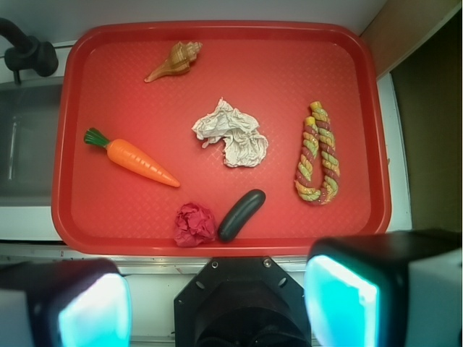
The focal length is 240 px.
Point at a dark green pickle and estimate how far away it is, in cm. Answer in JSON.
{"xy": [242, 214], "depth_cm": 26.6}
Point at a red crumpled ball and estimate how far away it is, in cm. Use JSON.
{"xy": [194, 224], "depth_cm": 24.4}
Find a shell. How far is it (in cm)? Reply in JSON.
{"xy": [176, 61], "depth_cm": 29.3}
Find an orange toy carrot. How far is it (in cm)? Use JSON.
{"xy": [138, 158], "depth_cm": 27.5}
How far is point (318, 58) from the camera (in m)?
0.322
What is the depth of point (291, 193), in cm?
29.1
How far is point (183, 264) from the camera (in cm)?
28.5
